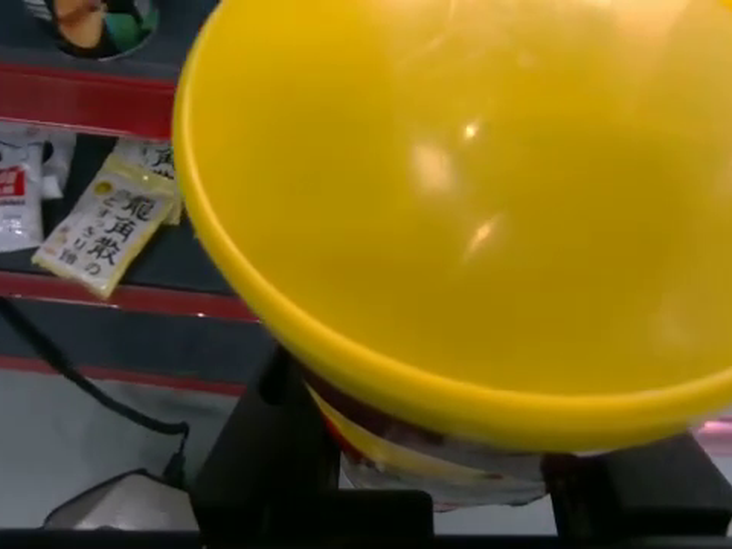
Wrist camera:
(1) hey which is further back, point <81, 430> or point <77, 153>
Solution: point <81, 430>
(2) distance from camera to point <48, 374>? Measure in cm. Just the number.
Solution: 113.0
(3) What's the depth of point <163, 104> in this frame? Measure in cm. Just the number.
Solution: 32.5
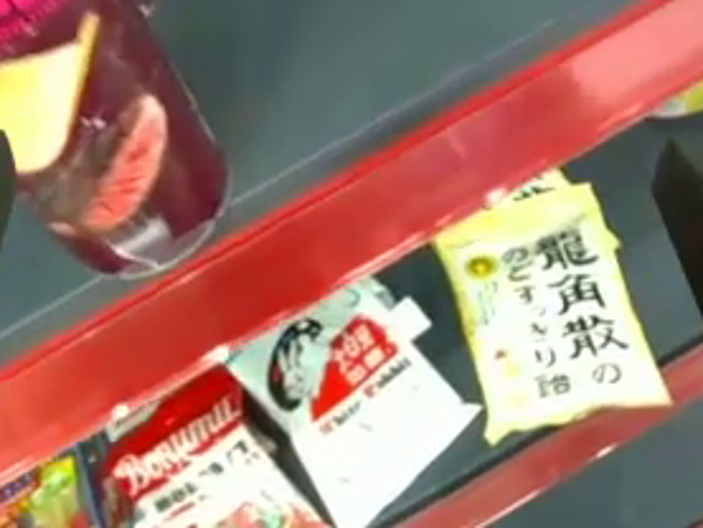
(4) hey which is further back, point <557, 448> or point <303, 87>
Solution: point <557, 448>
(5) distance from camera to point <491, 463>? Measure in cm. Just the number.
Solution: 64.1
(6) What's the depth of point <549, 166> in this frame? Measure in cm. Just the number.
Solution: 30.5
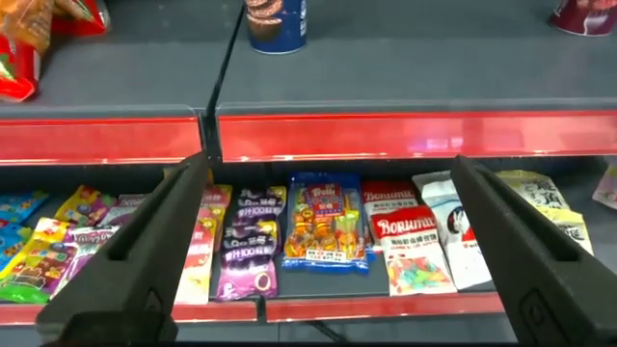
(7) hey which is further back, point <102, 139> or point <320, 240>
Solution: point <320, 240>
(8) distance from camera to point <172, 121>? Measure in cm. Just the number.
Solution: 26.1
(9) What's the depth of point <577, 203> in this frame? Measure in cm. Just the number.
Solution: 70.6
